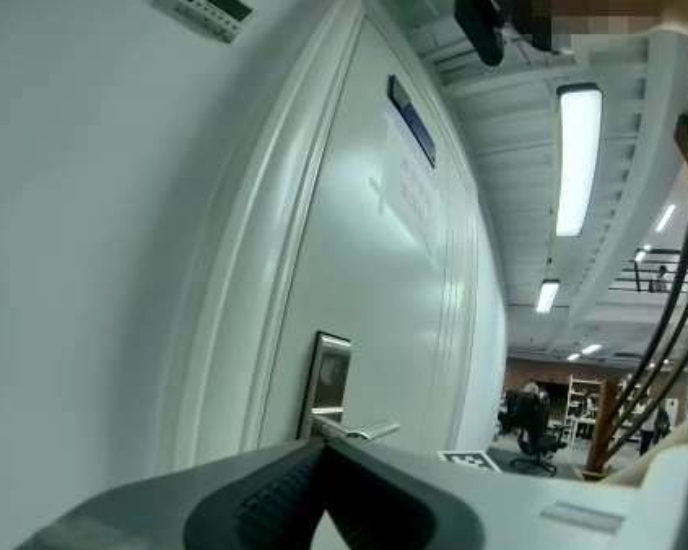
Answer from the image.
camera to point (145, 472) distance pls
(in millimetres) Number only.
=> 126
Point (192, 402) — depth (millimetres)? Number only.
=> 157
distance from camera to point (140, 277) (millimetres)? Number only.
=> 154
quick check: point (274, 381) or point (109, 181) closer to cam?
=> point (109, 181)
